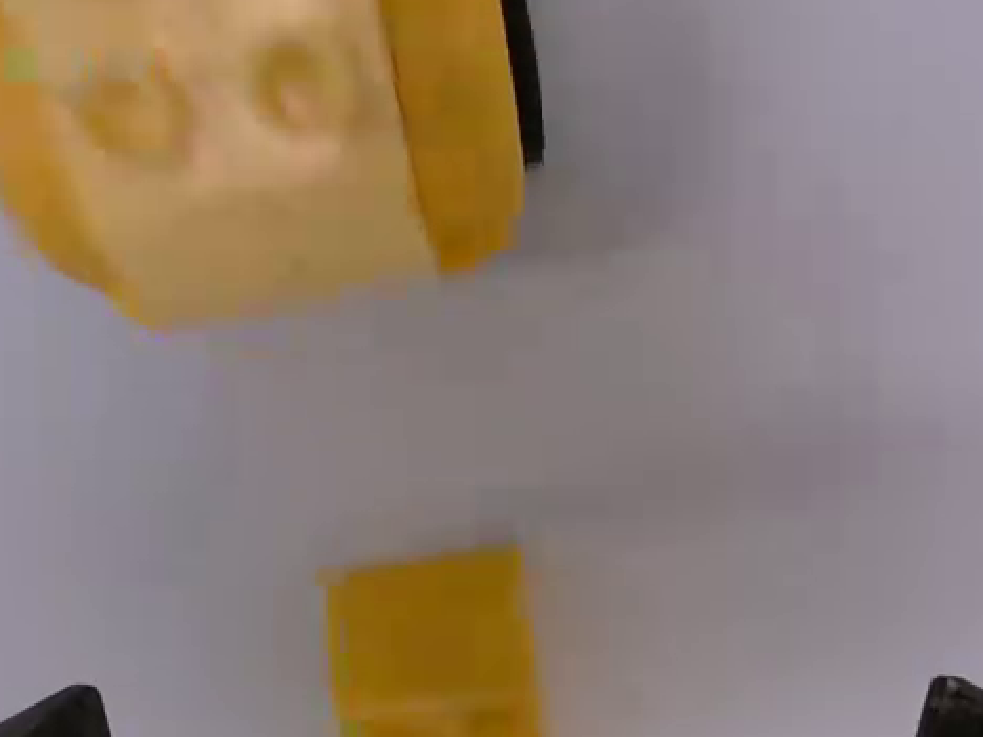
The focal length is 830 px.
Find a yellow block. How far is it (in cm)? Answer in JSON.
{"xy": [446, 712], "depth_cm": 12.0}
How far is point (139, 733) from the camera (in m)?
0.148
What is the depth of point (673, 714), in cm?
15.2
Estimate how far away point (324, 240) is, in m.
0.084
